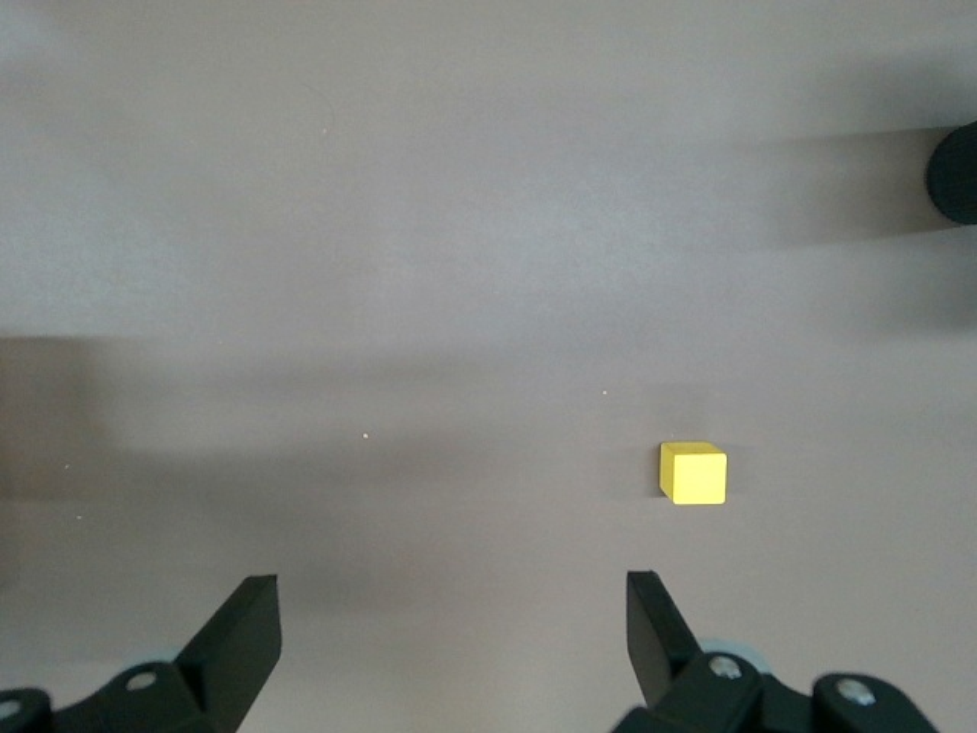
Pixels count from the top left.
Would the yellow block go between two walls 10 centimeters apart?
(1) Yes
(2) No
(1) Yes
